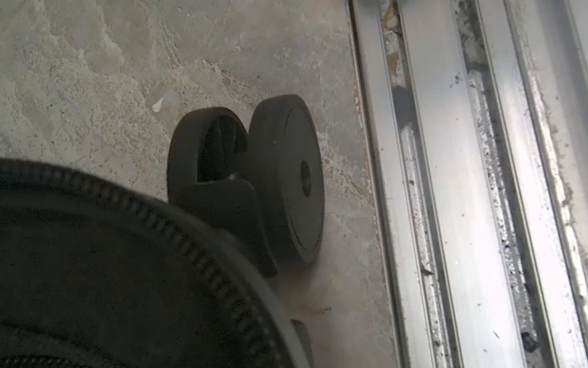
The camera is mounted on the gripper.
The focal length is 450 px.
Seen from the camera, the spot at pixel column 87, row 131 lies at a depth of 23.1 cm.
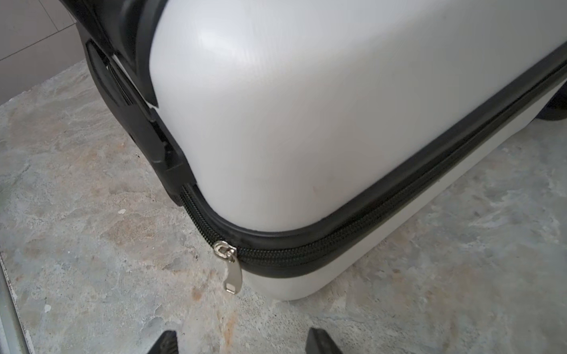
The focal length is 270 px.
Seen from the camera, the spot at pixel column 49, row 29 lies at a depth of 51.7 cm.
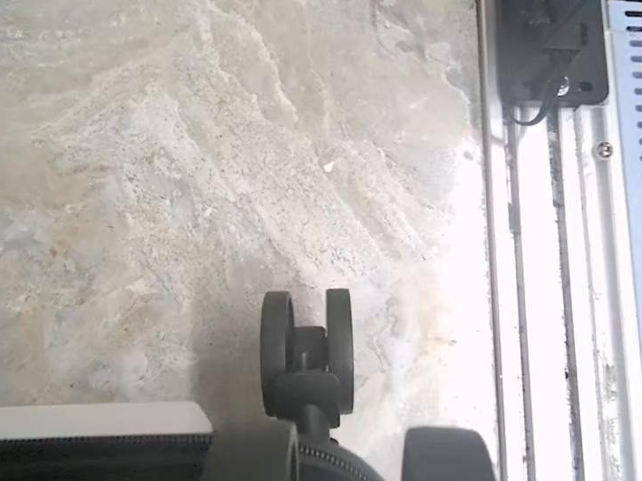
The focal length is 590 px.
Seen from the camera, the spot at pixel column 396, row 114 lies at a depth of 37.9 cm.
